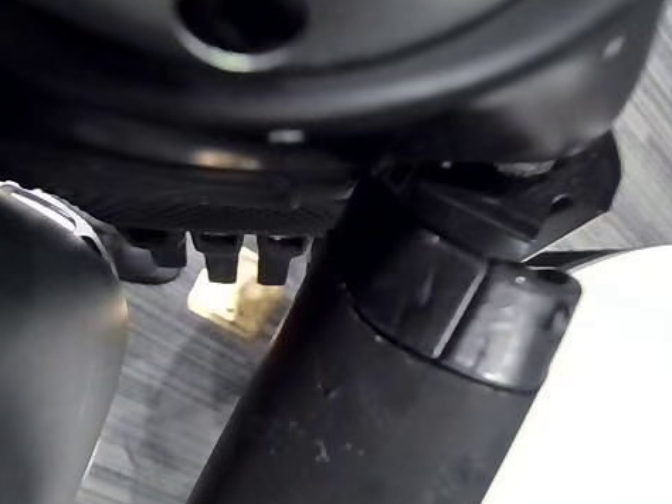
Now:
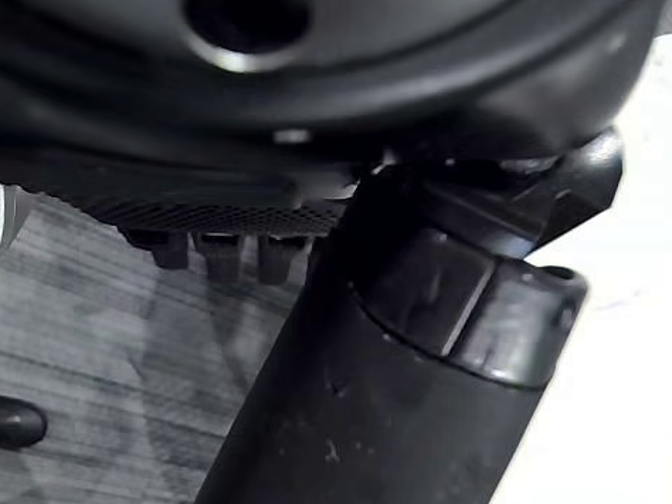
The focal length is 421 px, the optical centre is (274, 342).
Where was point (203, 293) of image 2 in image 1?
[209, 390]
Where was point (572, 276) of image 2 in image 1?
on the gripper
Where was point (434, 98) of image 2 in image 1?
on the gripper
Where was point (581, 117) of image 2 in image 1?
on the gripper
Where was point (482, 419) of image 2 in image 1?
on the gripper
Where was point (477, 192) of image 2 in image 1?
on the gripper
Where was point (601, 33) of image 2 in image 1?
on the gripper
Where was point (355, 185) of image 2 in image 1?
on the gripper
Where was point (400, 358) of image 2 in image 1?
on the gripper
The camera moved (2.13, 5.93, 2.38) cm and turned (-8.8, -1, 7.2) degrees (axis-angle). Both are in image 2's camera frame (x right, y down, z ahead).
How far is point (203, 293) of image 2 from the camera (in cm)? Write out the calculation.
In image 1: (209, 390)
Lens distortion: small
Without the rotation = (209, 390) rotated by (8.8, 1, -7.2) degrees = (219, 332)
Shift in y = 332 - 293 = 39 px
Pixels from centre = 332 - 342 = -10 px
Depth = (focal length * move down - pixels from centre * move ahead) / shift = (421 * 5.93 - (-10) * 2.38) / 39 = (2496.53 - (-23.8)) / 39 = 2520.33 / 39 = 64.6 cm
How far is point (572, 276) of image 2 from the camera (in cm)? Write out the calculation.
In image 1: it moves with the camera, so can't triangulate
Depth by eye ~ 5.9 cm
